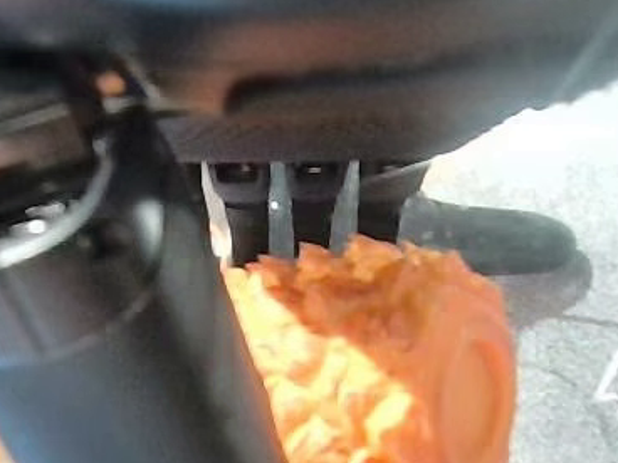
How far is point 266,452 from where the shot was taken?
72mm

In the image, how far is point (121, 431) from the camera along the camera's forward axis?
57 millimetres

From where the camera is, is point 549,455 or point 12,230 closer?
point 12,230

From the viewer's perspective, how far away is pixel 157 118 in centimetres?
6.4

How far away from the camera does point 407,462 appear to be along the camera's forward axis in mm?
96

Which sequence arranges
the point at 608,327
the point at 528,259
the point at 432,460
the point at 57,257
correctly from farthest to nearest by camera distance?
the point at 528,259
the point at 608,327
the point at 432,460
the point at 57,257

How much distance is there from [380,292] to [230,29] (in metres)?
0.07

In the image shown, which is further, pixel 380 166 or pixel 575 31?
pixel 380 166

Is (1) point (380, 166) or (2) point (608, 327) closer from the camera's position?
(1) point (380, 166)

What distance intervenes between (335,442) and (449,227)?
14.5 centimetres

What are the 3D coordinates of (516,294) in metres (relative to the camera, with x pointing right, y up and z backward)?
(0.077, -0.024, -0.195)

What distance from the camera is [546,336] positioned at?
0.605 feet

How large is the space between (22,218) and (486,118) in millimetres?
57

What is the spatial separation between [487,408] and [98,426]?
0.278ft

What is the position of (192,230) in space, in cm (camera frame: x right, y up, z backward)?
(-1.4, 0.0, -6.2)

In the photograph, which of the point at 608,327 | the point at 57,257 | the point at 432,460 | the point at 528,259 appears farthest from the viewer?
the point at 528,259

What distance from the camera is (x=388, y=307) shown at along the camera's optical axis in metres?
0.11

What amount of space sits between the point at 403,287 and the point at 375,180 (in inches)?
0.98

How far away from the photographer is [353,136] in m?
0.07

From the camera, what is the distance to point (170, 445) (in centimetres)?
6.0

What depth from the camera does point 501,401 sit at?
0.367ft

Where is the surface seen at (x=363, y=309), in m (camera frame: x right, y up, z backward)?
(0.012, -0.017, -0.111)

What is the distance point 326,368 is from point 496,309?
41mm
